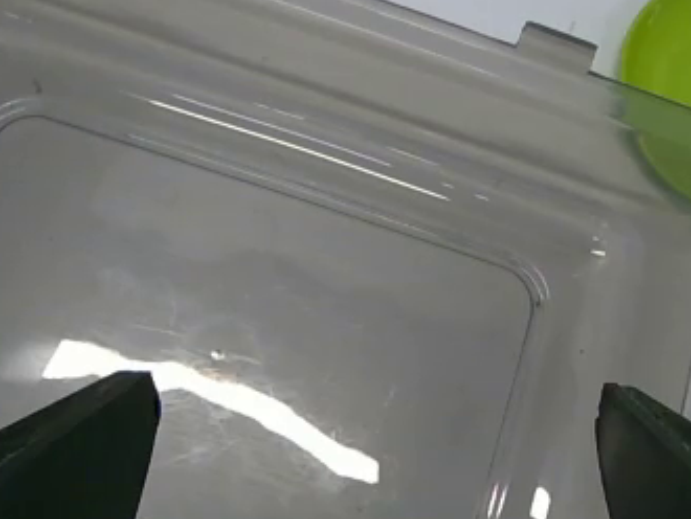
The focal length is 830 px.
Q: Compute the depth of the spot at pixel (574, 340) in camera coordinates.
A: around 411 millimeters
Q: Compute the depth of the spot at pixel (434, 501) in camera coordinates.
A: around 385 millimeters
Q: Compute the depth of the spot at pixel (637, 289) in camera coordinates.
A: around 421 millimeters
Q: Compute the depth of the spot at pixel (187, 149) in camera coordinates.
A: around 430 millimeters
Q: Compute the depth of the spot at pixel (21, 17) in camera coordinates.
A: around 445 millimeters
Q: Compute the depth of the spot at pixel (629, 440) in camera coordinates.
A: around 124 millimeters
